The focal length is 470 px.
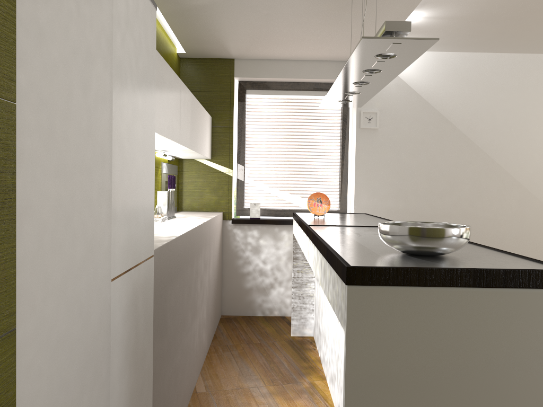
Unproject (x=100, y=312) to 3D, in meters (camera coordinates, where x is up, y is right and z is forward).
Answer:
(-0.31, -0.48, 1.32)

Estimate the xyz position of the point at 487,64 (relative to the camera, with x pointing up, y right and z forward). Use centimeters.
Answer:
(140, 218, 475)

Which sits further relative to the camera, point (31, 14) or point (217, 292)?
point (217, 292)

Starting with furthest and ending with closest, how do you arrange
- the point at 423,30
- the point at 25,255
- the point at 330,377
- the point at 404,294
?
the point at 423,30 → the point at 330,377 → the point at 404,294 → the point at 25,255

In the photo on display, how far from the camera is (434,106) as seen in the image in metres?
4.76

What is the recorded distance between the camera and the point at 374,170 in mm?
4778

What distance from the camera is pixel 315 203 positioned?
360 cm

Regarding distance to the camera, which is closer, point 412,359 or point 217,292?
point 412,359

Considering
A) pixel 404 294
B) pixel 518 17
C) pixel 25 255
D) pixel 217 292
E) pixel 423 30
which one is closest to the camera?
pixel 25 255

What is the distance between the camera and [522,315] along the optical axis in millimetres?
1341

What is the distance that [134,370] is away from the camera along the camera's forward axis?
1.69m

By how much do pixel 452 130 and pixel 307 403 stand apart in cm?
314

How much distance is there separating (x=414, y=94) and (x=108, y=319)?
4.14 m

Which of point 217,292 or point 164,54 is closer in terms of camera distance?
point 164,54

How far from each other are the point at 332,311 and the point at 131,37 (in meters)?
2.15

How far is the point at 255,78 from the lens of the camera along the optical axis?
487 cm

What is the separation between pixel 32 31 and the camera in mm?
915

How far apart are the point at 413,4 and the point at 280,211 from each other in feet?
8.06

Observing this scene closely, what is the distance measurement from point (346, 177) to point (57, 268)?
4223mm

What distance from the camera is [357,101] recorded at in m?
3.40

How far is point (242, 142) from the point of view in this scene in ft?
16.5

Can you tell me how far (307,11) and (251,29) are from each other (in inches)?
24.0

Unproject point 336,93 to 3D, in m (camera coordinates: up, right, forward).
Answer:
(0.73, 0.43, 3.13)
